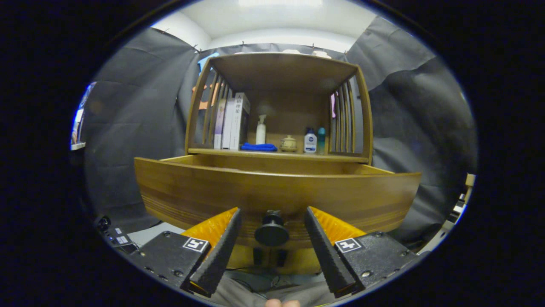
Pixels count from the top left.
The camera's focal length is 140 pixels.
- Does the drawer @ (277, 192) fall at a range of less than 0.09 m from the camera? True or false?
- false
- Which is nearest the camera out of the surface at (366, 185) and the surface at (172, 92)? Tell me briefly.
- Pretty sure it's the surface at (366, 185).
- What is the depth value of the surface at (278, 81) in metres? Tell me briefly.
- That's 0.537 m.
